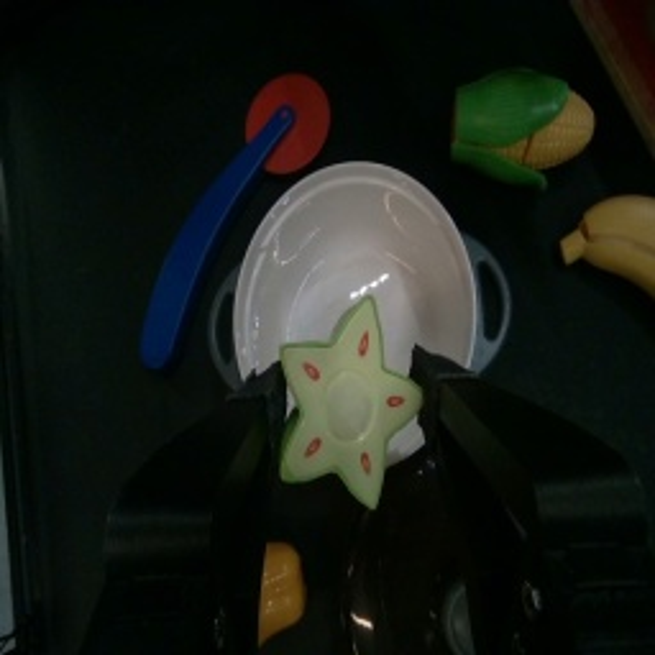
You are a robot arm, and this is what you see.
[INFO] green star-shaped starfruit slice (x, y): 341,400
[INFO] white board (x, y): not in the image
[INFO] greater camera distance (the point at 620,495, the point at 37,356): the point at 37,356
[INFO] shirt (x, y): not in view
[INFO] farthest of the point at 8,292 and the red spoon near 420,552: not in the image
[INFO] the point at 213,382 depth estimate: 25 centimetres
